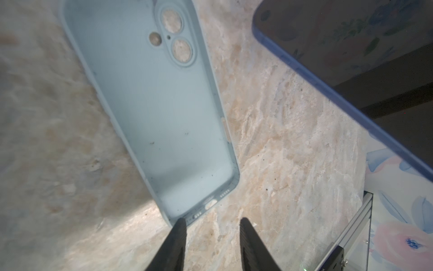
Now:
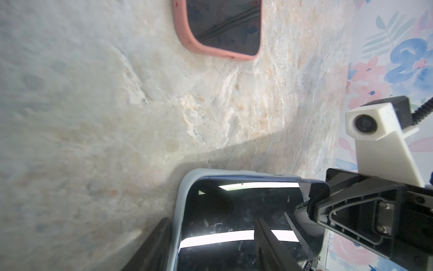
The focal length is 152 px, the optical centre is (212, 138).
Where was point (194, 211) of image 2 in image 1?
moved
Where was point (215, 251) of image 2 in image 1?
out of view
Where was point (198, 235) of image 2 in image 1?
out of view
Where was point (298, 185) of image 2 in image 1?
moved
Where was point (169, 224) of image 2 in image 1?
on the gripper
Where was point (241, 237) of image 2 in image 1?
out of view
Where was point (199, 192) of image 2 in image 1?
moved
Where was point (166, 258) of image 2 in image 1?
on the gripper
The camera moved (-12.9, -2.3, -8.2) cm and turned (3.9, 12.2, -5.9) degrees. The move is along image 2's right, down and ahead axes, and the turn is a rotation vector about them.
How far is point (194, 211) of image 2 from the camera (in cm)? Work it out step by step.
Match in image 1: it moved, so can't triangulate
Depth by eye ≈ 9.5 cm
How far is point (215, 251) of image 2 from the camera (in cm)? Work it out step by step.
Match in image 1: out of view, so can't triangulate
Depth by eye ≈ 10.3 cm
